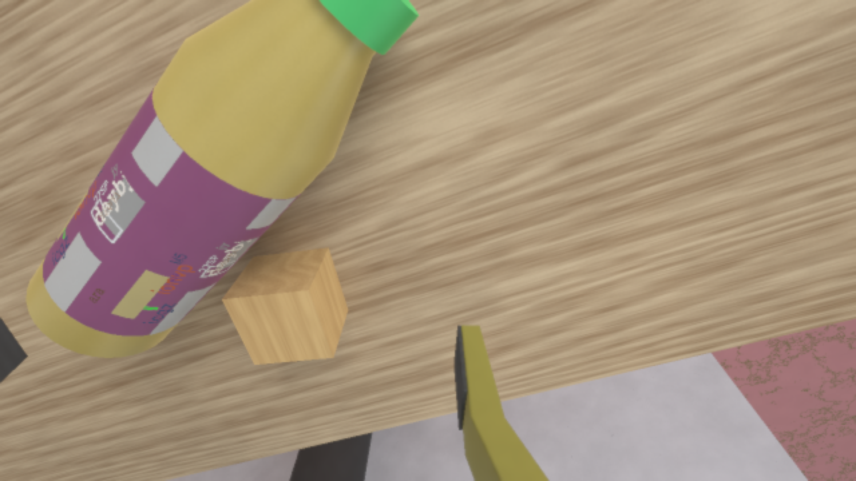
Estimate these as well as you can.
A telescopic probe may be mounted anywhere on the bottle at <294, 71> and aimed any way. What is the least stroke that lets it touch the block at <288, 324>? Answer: 0.005 metres
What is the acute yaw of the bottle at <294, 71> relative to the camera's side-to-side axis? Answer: 45 deg
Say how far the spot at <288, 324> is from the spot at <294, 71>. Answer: 0.092 metres
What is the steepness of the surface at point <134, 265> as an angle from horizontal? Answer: 7 deg
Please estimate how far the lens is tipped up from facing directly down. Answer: 30 deg
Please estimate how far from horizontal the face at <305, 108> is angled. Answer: 36 deg
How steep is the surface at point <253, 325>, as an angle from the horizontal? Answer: 0 deg
